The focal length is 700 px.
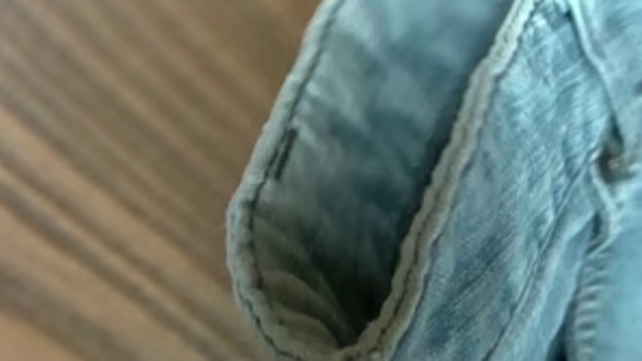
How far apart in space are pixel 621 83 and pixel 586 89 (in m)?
0.012

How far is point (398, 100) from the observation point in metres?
0.172

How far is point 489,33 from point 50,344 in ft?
0.452

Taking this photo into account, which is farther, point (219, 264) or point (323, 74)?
point (219, 264)

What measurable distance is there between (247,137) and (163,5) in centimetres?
3.7

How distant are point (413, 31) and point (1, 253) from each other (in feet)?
0.372

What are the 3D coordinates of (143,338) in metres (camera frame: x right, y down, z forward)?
(-0.047, 0.042, 0.190)

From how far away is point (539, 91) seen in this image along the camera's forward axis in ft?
0.603

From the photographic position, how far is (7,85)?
158 millimetres

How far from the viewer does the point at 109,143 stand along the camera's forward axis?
0.552ft

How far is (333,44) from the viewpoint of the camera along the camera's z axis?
6.54 inches

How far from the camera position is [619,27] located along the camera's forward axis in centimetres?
18.5

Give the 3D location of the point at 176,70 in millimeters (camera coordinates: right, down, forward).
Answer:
(-34, -26, 165)

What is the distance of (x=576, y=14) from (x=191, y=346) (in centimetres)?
13.7

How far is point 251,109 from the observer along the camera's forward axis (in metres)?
0.173

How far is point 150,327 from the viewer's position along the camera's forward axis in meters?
0.190

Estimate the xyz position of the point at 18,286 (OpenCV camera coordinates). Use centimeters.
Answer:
(-7.4, 2.6, 17.7)

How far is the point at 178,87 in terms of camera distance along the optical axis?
16.7 centimetres
